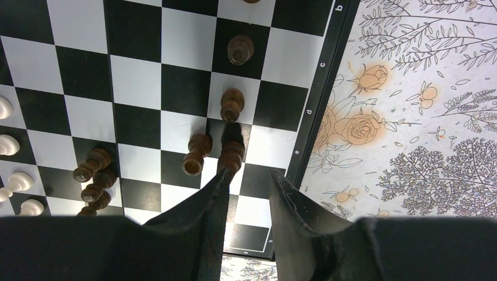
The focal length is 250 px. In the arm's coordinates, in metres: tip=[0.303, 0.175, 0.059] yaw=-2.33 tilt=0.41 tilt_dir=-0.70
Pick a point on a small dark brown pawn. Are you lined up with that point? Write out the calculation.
Small dark brown pawn: pixel (201, 140)
Where the gripper would land: (251, 145)
Offset right in the image ≈ -0.034 m
Offset up in the image ≈ 0.008 m
Image right, in the arm's axes = (cos(yaw), sin(yaw)) = (cos(-2.33), sin(-2.33)) = (-0.688, -0.725)
Image up, in the arm's axes = (-sin(yaw), cos(yaw)) = (0.725, -0.688)
Move = offset right · image right + offset up · image up = -0.034 · (-0.688, -0.725) + 0.008 · (0.725, -0.688) = (0.029, 0.019) m
Target = tip + move = (0.303, 0.175) + (0.029, 0.019) = (0.332, 0.194) m
Length of the move = √(0.029² + 0.019²) = 0.035 m
Lined up (within 0.02 m)? 0.035 ≥ 0.02, so no
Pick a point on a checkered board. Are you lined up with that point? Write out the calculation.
Checkered board: pixel (118, 73)
Where the gripper would land: (251, 145)
Offset right in the image ≈ -0.085 m
Offset up in the image ≈ 0.052 m
Image right, in the arm's axes = (cos(yaw), sin(yaw)) = (cos(-2.33), sin(-2.33)) = (-0.688, -0.725)
Image up, in the arm's axes = (-sin(yaw), cos(yaw)) = (0.725, -0.688)
Move = offset right · image right + offset up · image up = -0.085 · (-0.688, -0.725) + 0.052 · (0.725, -0.688) = (0.096, 0.026) m
Target = tip + move = (0.303, 0.175) + (0.096, 0.026) = (0.399, 0.201) m
Length of the move = √(0.096² + 0.026²) = 0.099 m
Lined up (within 0.02 m)? 0.099 ≥ 0.02, so no
